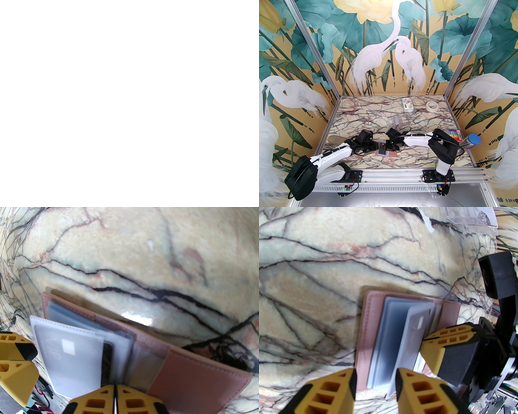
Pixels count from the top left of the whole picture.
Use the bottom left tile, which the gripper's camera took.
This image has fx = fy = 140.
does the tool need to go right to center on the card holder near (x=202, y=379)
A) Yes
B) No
A
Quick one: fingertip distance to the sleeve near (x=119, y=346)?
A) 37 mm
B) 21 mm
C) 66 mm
A
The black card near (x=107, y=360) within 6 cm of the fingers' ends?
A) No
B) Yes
B
